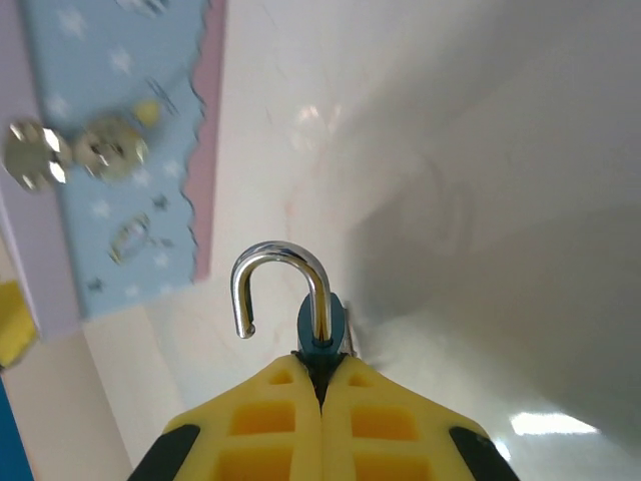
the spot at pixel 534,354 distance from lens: 81 millimeters
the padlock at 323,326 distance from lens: 91 millimeters
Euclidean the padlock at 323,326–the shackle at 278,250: 21 millimeters
